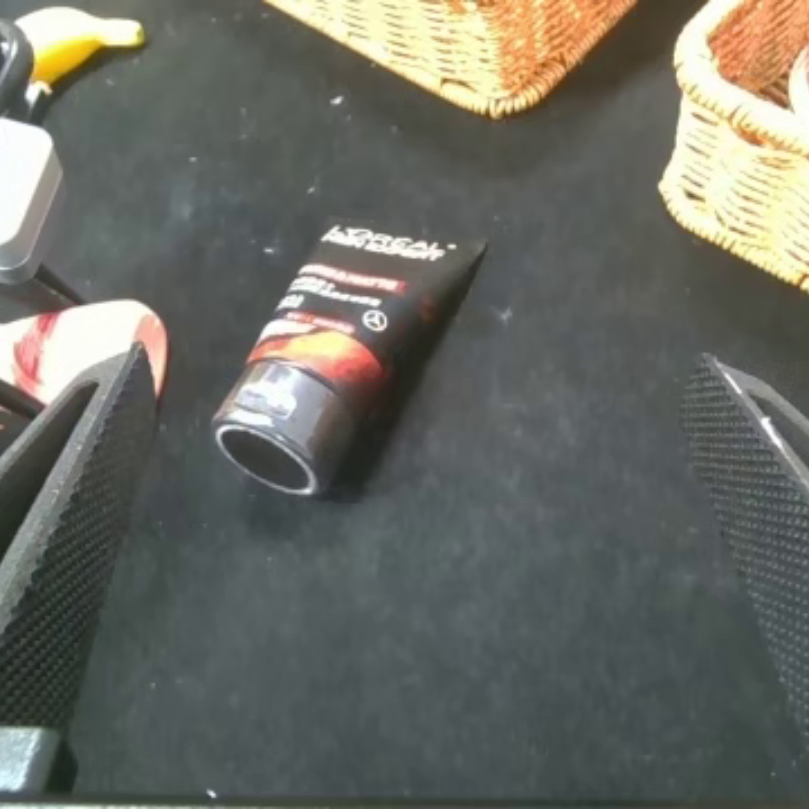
* **the tube at pixel 380,282_width:** 0.053 m
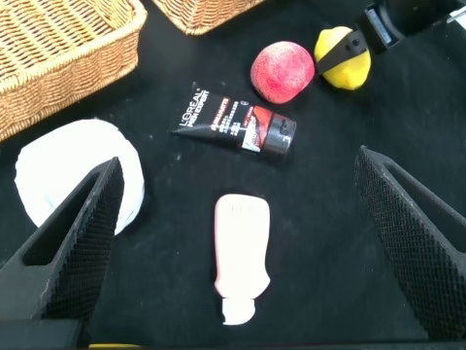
* **the pink bottle at pixel 242,210_width:** 0.045 m
